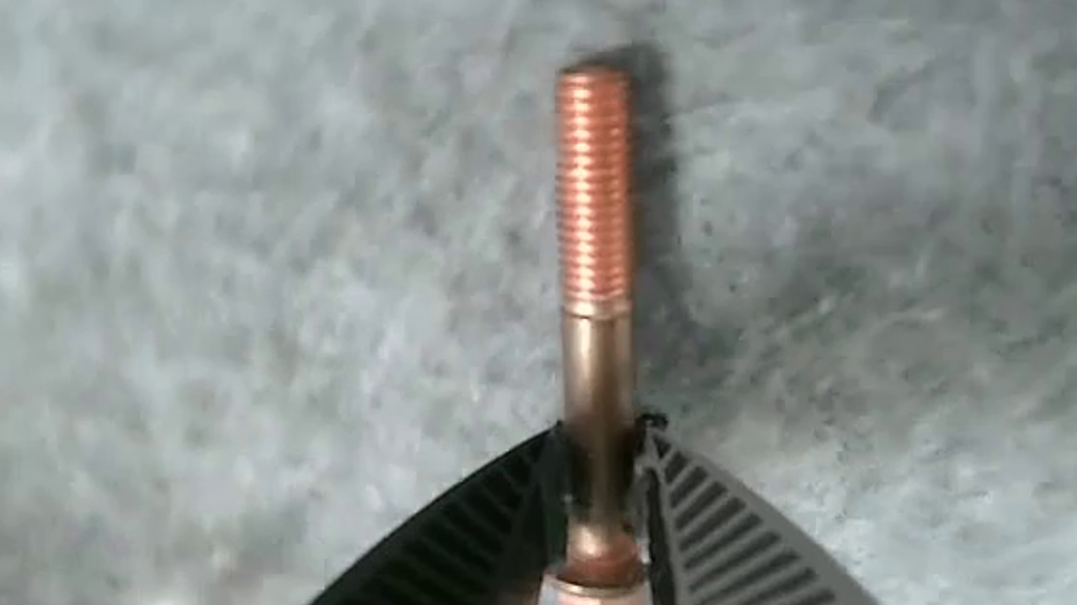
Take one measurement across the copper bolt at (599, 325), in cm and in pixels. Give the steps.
Actual size ~ 7.2 cm
Endpoints: (599, 68), (599, 594)
Size in pixels = 594 - 68 = 526 px
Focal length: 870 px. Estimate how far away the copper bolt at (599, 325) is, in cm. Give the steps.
Depth = focal length * actual size / size in pixels = 870 * 7.2 / 526 = 11.9 cm
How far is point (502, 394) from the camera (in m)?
0.130
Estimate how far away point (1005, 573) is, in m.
0.157
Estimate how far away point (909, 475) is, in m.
0.143
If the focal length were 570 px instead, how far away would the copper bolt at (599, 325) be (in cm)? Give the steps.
Depth = focal length * actual size / size in pixels = 570 * 7.2 / 526 = 7.8 cm
